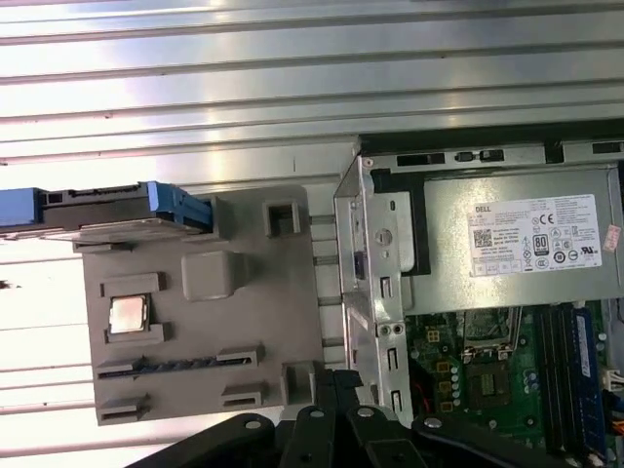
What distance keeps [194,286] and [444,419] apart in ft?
0.524

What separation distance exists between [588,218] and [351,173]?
0.144 metres

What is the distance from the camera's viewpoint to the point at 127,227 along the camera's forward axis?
24.1cm

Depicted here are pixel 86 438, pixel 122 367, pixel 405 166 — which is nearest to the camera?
pixel 405 166

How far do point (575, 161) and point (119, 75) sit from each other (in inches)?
15.59

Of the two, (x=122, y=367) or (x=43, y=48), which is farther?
(x=43, y=48)

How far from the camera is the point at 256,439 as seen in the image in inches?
4.16

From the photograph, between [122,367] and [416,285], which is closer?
[416,285]

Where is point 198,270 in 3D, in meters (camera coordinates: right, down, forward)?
(-0.066, 0.018, 0.229)

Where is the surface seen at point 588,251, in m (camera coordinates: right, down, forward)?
(0.162, 0.007, 0.222)

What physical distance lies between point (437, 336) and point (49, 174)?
1.328 feet

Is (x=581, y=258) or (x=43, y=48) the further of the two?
(x=43, y=48)

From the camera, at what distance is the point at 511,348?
14.00 inches

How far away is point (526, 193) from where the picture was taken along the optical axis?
0.222m

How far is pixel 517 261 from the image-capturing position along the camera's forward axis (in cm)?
22.1

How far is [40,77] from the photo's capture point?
1.245 ft

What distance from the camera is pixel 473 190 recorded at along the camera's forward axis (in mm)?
221

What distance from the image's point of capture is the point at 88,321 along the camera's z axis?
362 millimetres

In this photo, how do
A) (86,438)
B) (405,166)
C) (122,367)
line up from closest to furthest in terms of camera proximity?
(405,166)
(122,367)
(86,438)

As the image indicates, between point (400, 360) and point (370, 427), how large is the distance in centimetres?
10.0

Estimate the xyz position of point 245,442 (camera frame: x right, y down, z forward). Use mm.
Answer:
(-18, 55, 103)

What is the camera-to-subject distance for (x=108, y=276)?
362mm

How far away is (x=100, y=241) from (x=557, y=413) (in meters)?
0.432
